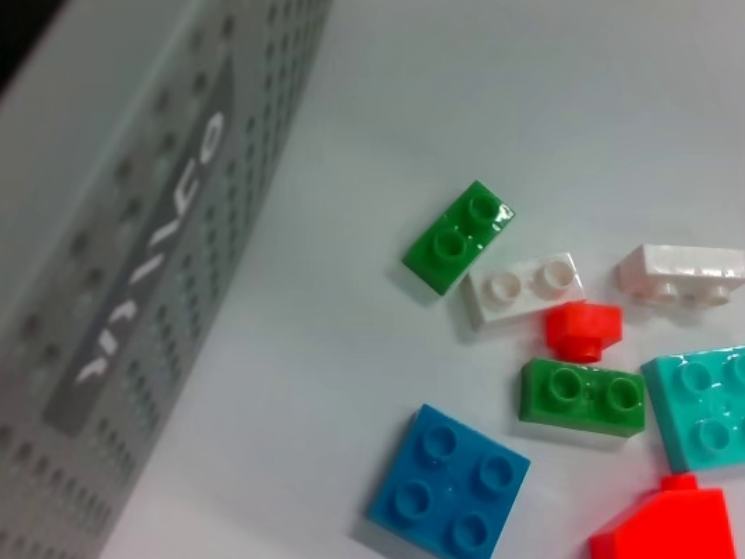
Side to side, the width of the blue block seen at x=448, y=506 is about 3.1 centimetres.
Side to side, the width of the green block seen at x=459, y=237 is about 1.6 centimetres.
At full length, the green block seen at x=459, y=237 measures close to 3.2 centimetres.
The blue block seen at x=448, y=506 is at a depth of 20.8 centimetres.
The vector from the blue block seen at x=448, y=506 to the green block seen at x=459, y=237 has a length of 7.2 centimetres.
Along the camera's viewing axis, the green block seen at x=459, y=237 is 23.3 centimetres out.
